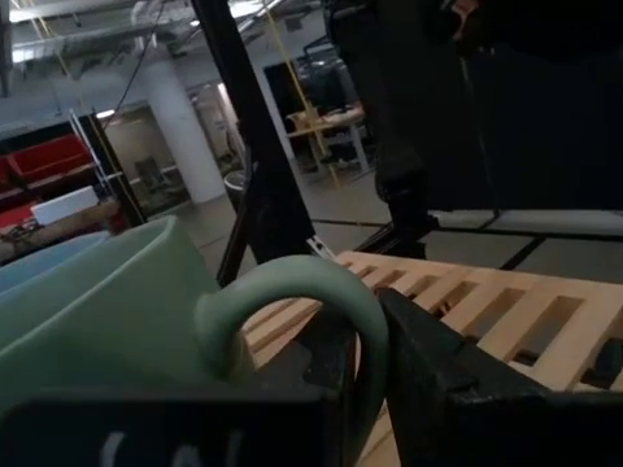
Pixel [483, 152] appears at a camera distance of 3.05 m.
The distance from pixel [417, 78] to pixel [295, 201] is 2.93 m.
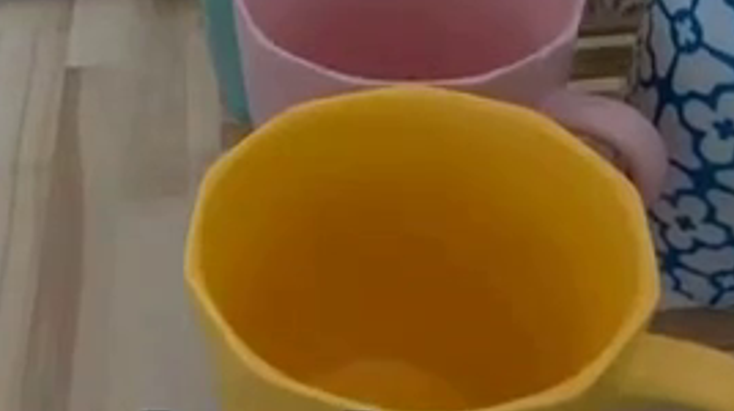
Pixel [398, 143] appears at a camera distance of 0.21 m.
The distance from pixel [628, 379] to pixel [165, 357] is 0.35 m.
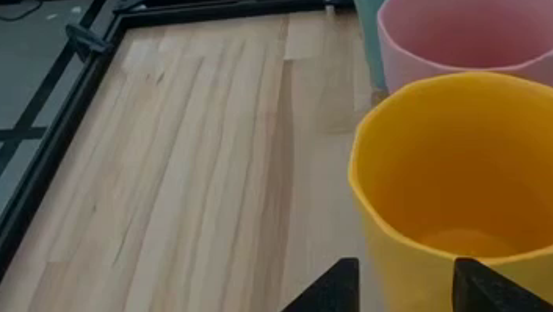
Pixel [115, 47] appears at a camera distance of 0.82 m.
The distance from pixel [60, 300] to pixel [334, 126] is 0.33 m.
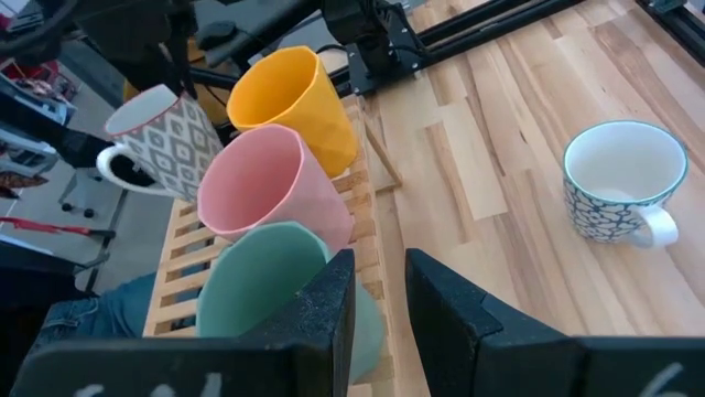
Pixel [115, 344] appears at a camera distance of 0.03 m.
The distance from pixel [335, 321] to pixel [512, 104] is 0.52 m.
